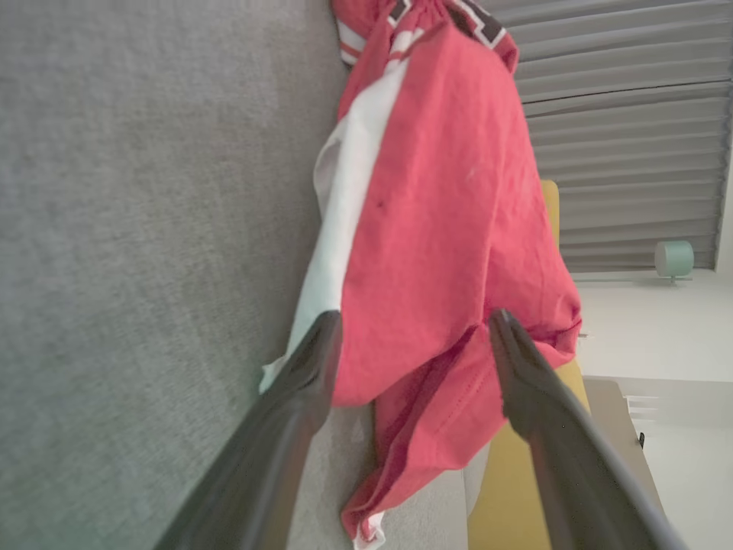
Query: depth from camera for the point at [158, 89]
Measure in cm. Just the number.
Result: 12.1
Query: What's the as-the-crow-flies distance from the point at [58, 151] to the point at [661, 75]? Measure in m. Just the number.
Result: 3.912
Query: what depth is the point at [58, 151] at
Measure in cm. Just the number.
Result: 9.8
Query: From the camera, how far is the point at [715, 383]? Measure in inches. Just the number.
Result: 60.9
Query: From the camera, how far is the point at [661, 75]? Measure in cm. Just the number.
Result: 272.2
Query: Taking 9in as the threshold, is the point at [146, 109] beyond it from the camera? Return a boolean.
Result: false
